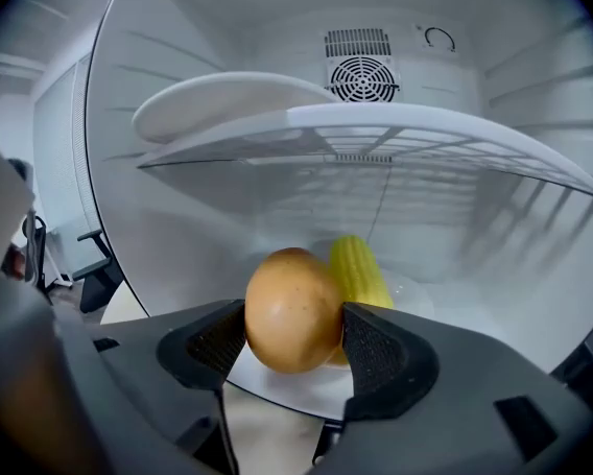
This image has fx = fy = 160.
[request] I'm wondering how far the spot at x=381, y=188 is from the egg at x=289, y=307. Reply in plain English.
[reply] I get 19.3 cm.
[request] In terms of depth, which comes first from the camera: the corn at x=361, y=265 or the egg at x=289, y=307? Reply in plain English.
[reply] Going with the egg.
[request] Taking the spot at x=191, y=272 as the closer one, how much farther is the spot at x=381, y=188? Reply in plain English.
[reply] About 3.9 cm further away.
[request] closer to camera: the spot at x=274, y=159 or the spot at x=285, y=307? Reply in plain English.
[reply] That would be the spot at x=285, y=307.
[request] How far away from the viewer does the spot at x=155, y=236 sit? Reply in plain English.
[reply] 11.2 cm.
